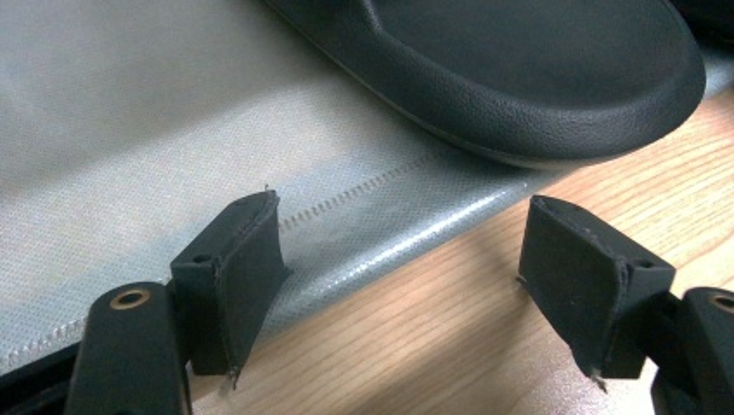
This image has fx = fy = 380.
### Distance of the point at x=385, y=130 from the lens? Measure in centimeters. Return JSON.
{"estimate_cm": 13.0}

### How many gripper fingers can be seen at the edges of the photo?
Two

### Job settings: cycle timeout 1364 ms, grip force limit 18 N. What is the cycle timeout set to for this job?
1364 ms

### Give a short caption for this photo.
Gripper near a black padded object

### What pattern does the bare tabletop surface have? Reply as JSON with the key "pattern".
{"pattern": "wood grain"}

